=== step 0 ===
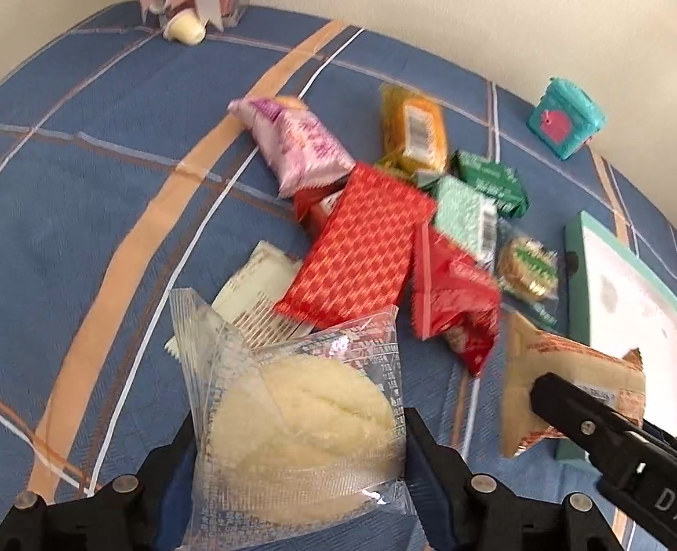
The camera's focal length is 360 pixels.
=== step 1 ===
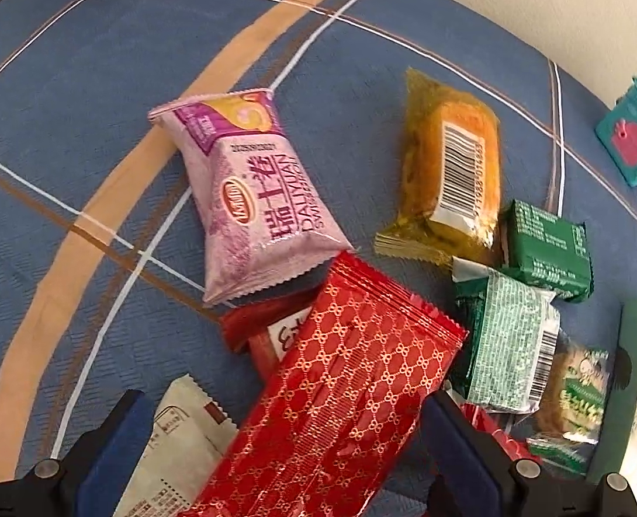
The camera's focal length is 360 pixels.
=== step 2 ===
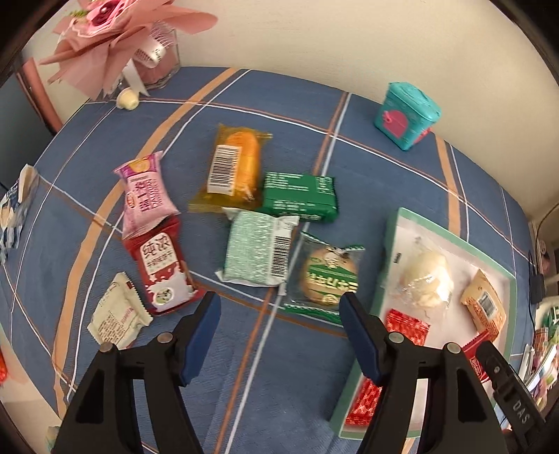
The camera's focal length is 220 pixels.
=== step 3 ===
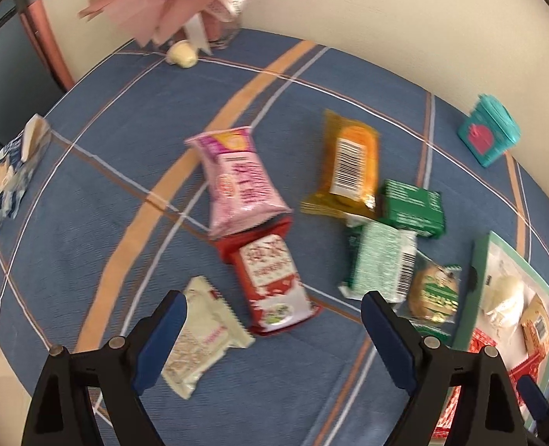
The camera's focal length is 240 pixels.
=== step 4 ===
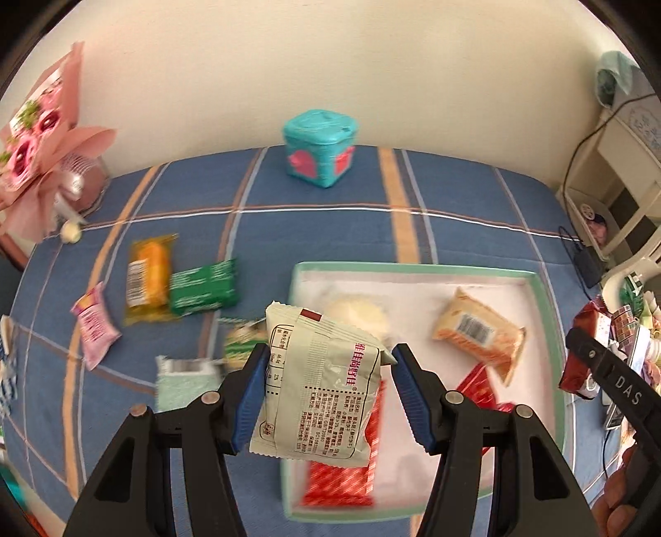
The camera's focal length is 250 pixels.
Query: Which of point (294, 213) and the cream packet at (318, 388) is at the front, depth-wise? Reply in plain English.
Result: The cream packet at (318, 388) is nearer the lens.
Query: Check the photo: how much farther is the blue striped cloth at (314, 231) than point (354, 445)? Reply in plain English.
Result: By about 19 cm.
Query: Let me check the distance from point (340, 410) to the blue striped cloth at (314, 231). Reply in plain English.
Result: They're about 22 cm apart.
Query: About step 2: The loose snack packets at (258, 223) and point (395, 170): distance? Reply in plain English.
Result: Around 20 cm, point to point.
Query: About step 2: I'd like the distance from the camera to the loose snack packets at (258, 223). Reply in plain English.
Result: It's 18 cm away.
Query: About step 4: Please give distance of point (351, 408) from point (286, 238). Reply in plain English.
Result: 22 cm
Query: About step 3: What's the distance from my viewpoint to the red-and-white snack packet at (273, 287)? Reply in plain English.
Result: Roughly 16 cm.
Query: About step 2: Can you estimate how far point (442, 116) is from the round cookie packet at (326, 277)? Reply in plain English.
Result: Somewhere around 43 cm.
